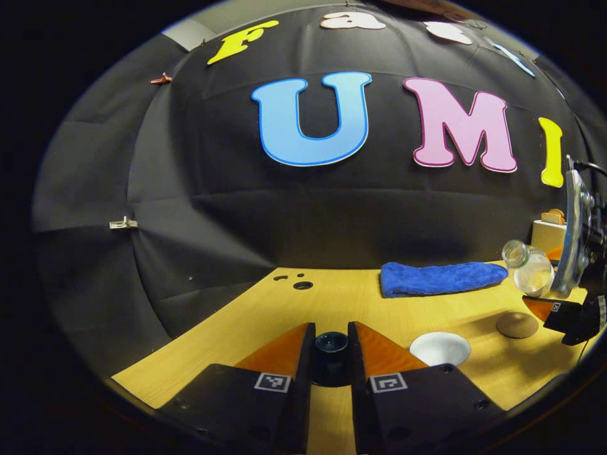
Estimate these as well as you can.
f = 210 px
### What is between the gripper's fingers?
A dark, round, cup-like object is between the fingers.

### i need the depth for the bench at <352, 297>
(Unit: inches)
approx. 17.3 inches

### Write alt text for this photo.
A fisheye view from a robot gripper over a wooden table with a cloth and a glass jar, in front of a black backdrop with colourful letters.

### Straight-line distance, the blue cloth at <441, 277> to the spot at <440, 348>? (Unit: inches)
approx. 12.1 inches

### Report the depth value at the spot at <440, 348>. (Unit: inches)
approx. 6.6 inches

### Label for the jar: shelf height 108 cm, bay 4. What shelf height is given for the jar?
108 cm

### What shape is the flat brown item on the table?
It is round, like a disc.

